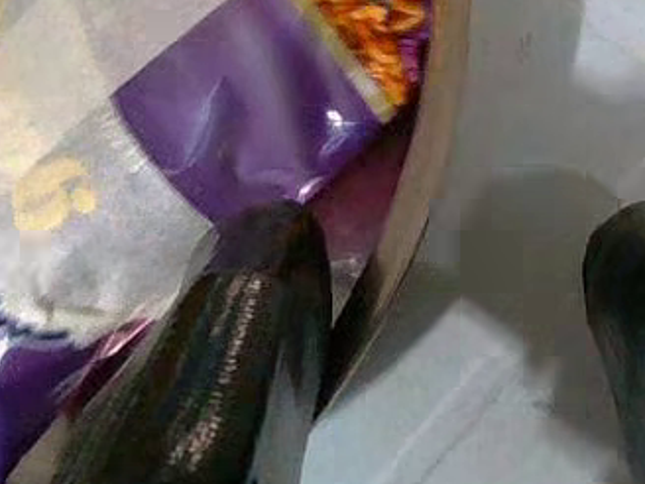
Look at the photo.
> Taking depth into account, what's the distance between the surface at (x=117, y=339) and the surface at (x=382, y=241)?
1.9 in
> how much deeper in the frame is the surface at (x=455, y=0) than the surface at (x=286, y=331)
1.4 in
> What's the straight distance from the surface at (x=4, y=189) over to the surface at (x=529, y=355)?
3.4 in
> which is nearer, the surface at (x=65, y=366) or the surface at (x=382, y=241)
the surface at (x=382, y=241)
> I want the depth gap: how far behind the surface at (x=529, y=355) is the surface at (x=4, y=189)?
0.9 in
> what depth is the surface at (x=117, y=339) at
5.0 in
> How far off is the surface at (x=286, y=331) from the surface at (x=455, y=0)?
2.4 in
